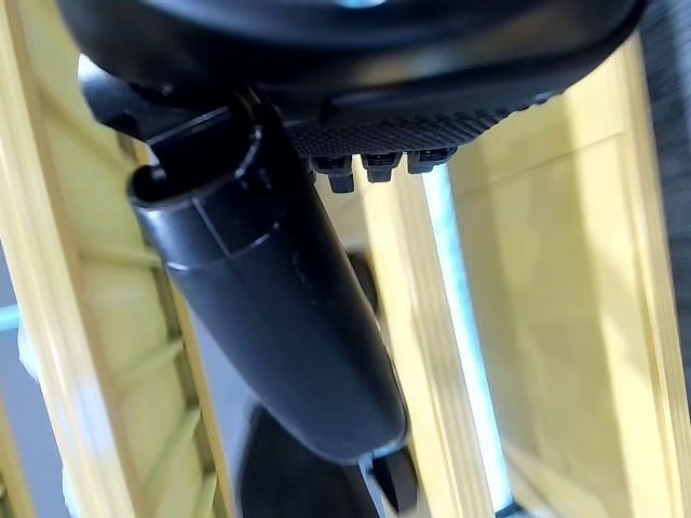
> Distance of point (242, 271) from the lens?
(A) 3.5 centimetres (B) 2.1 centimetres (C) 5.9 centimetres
(C)
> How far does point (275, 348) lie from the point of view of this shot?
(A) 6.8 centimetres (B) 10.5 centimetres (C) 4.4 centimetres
(A)
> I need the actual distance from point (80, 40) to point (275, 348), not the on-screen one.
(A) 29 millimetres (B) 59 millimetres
(B)
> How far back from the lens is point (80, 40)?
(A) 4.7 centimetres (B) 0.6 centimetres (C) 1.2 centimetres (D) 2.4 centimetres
(A)
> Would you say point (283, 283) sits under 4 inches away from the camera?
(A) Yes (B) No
(A)
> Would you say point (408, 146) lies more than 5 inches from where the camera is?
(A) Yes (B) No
(B)
